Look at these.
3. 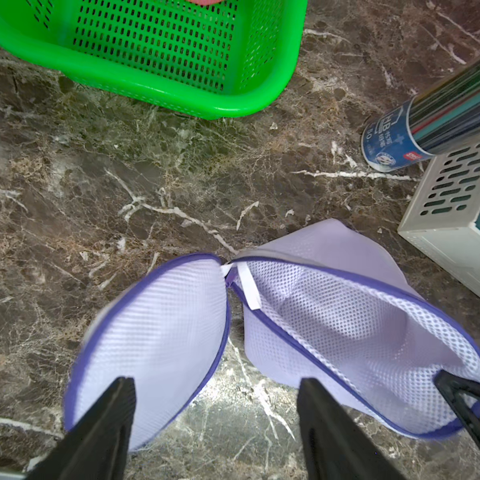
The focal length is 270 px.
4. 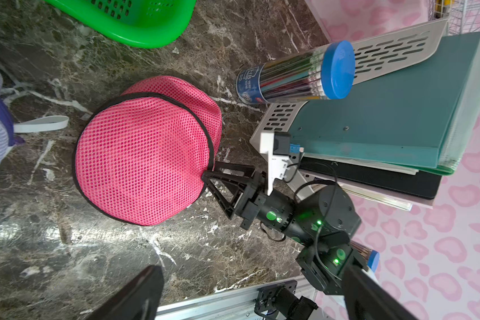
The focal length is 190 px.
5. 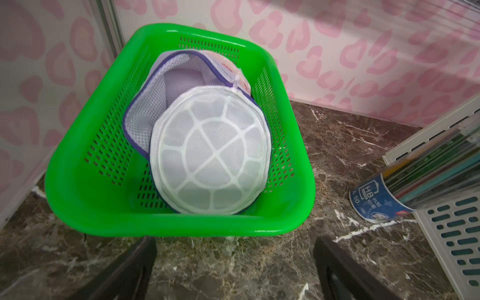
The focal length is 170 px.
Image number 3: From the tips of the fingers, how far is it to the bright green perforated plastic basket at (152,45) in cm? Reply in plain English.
From the end effector fingertips to the bright green perforated plastic basket at (152,45) it is 33.8 centimeters.
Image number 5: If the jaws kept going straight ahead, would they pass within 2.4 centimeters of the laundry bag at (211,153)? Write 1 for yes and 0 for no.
0
